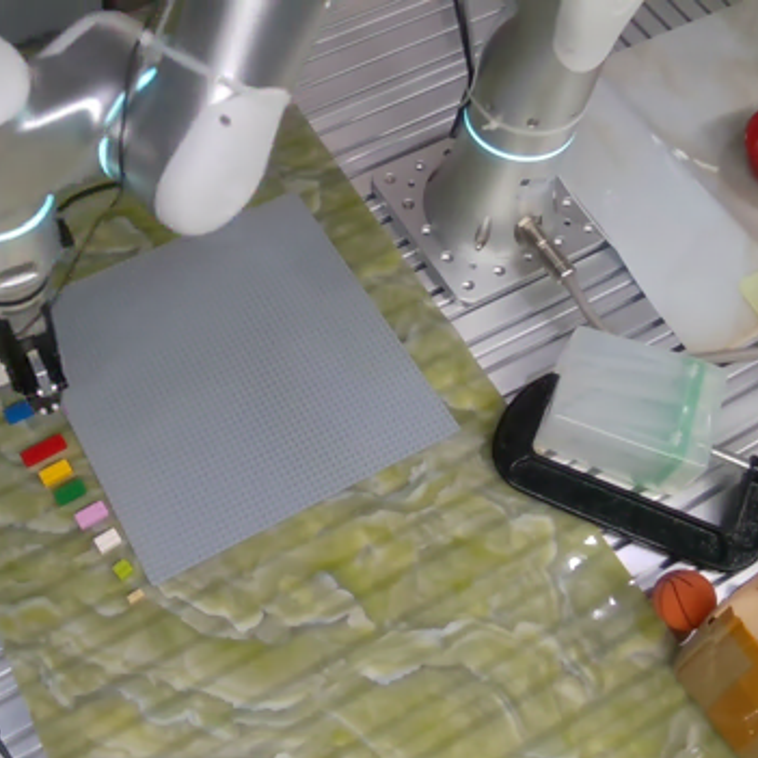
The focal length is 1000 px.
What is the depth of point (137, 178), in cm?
69.8
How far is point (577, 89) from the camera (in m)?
1.00
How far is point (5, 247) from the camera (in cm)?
75.7
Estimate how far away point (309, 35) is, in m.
0.65
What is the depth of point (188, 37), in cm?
65.7
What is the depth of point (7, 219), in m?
0.73
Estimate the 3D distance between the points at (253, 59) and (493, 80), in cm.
45.5
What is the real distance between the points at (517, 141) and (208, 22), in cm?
51.3
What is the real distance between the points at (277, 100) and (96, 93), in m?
0.12
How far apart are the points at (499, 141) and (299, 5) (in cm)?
49.2
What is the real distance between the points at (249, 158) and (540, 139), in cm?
47.7
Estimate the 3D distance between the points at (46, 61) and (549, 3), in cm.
48.0
